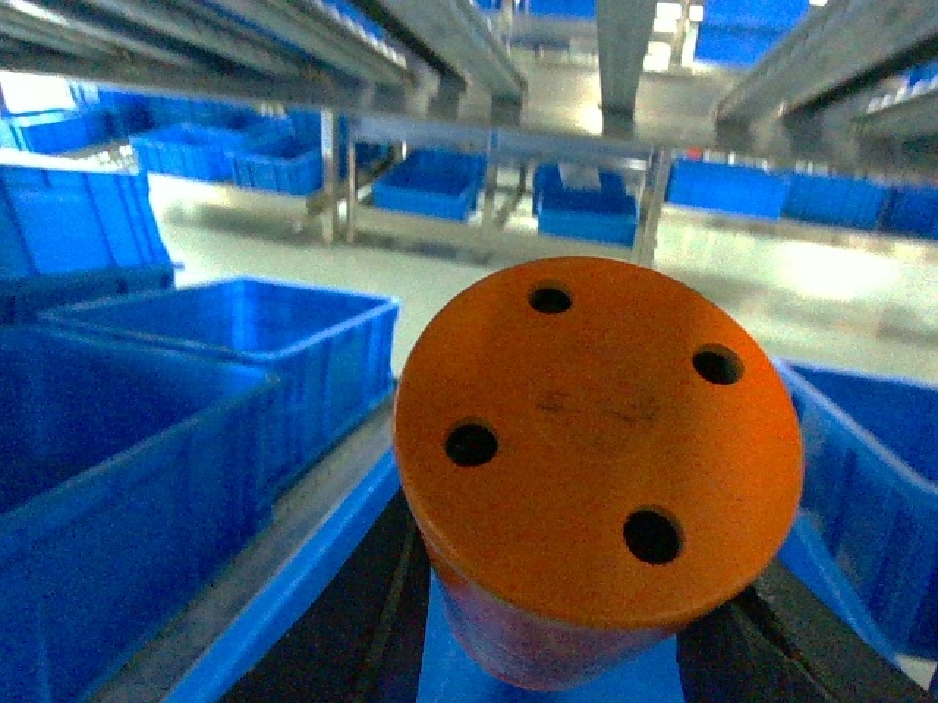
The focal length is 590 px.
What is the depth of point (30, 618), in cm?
34.4
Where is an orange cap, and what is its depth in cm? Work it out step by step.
Location: (600, 456)
Edge pixels: (496, 273), (680, 627)
Apparent span = √((680 - 496)² + (627 - 273)²) = 399 px
Real span ≈ 4.6 cm
Depth = focal length × real span / apparent span = 590 × 4.6 / 399 = 6.8 cm
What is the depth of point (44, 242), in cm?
84.0
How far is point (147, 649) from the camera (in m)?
0.44
